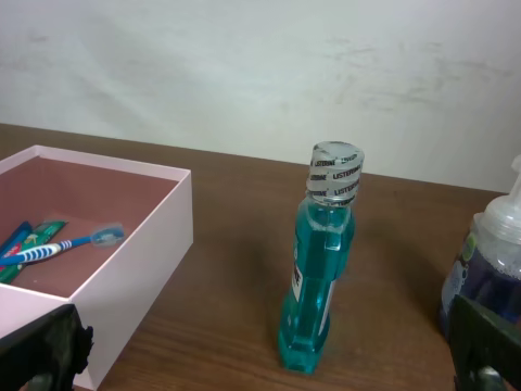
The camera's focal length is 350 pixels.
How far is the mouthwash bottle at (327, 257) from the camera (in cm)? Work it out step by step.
Real span ≈ 3.4 cm
Edges: (293, 252), (346, 261)
Apparent span = √((346 − 293)² + (261 − 252)²) = 54 px
Distance from the camera = focal length × real span ÷ apparent span = 350 × 3.4 ÷ 54 = 22.0 cm
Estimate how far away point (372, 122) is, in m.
0.571
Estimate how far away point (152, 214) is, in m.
0.291
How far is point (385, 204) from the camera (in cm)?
52.1
